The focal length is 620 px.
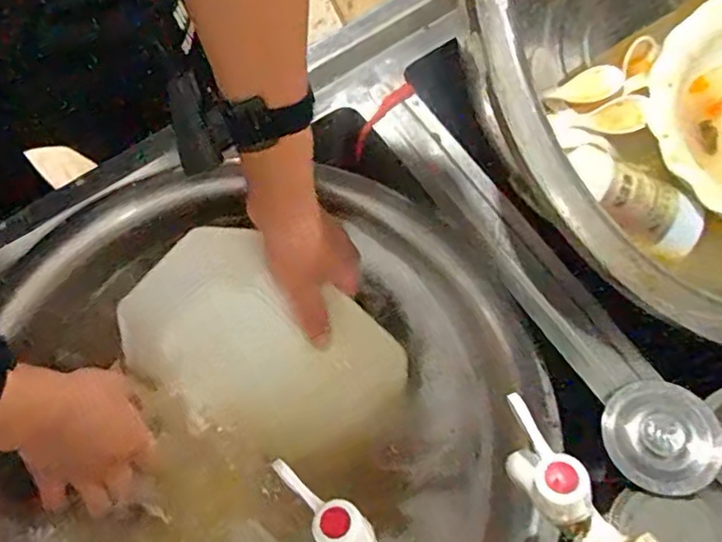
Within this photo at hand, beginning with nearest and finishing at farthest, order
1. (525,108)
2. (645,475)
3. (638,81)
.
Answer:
(525,108) → (645,475) → (638,81)

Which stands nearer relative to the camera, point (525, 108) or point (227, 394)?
point (525, 108)

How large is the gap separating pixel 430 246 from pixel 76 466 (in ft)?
1.15

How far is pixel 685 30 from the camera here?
678mm

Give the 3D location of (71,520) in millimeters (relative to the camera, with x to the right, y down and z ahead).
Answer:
(-244, 210, 506)

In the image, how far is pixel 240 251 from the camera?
0.51 m

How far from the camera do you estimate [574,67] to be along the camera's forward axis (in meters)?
0.71

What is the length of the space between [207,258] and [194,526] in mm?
226

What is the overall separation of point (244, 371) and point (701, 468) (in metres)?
0.36

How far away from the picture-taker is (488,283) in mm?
541

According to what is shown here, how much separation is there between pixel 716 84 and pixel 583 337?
1.099 feet

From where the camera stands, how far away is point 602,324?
1.746ft

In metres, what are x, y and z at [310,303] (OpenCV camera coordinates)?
(-0.043, 0.028, 0.526)

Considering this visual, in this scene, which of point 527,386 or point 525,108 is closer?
point 525,108

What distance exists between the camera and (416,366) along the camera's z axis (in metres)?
0.57

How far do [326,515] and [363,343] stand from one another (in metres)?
0.25

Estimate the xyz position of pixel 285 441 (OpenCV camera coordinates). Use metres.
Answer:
(-0.065, 0.146, 0.529)

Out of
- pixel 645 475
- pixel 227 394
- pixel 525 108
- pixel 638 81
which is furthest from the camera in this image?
pixel 638 81

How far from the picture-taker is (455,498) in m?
0.54

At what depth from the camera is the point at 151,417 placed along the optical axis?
520 millimetres

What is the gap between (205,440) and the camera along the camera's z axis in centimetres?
52.8

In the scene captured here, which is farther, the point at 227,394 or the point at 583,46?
the point at 583,46

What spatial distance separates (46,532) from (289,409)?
22.4 cm
